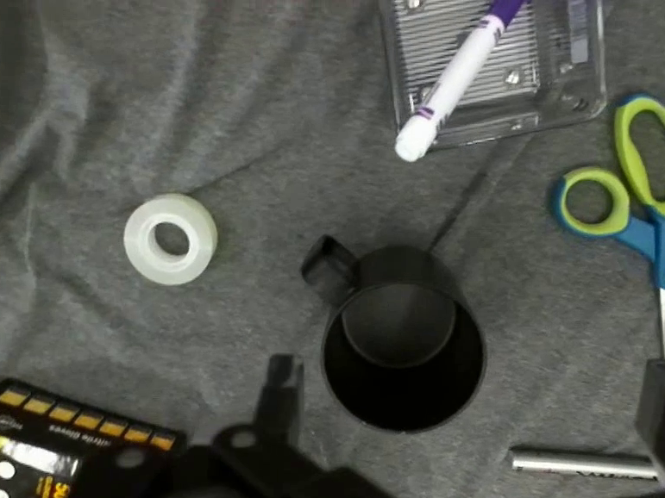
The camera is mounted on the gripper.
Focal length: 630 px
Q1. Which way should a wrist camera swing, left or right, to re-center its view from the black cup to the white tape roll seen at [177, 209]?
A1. Left.

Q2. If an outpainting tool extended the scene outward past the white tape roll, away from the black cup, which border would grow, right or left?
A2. Left.

